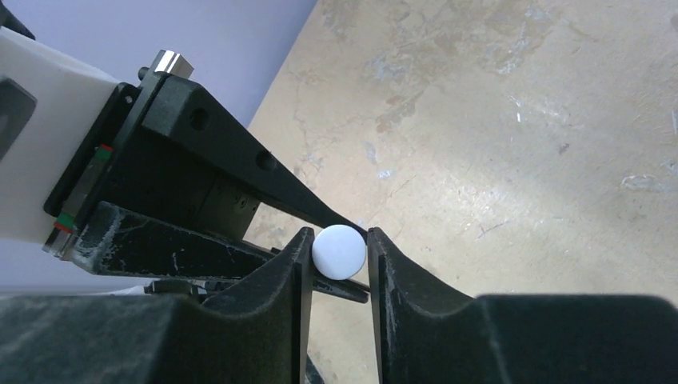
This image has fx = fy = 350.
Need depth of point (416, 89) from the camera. 0.427 m
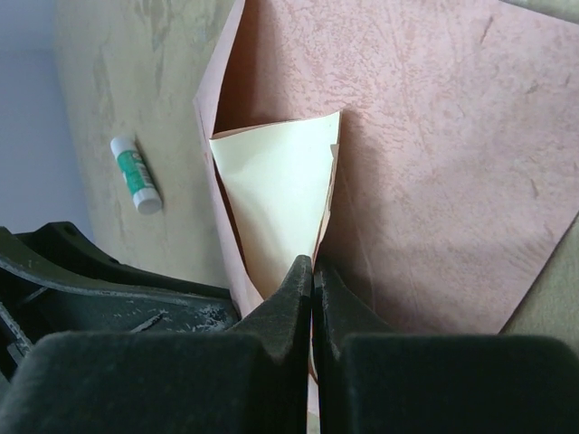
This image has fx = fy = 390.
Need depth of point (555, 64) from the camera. 0.075 m
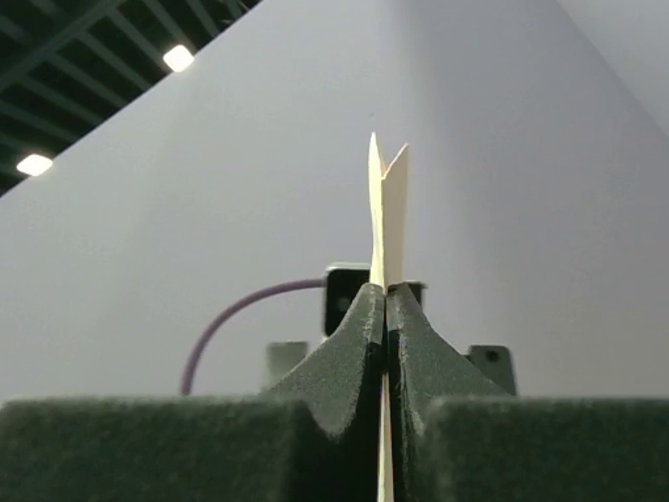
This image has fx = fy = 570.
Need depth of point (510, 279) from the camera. 0.730 m
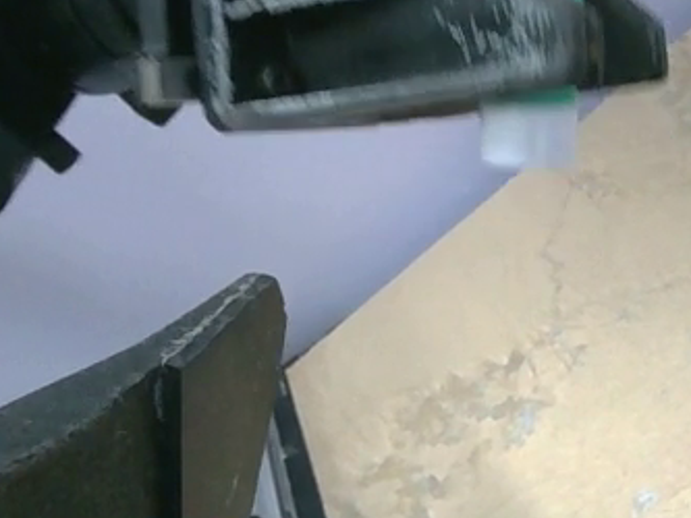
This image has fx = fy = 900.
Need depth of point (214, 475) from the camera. 0.114 m
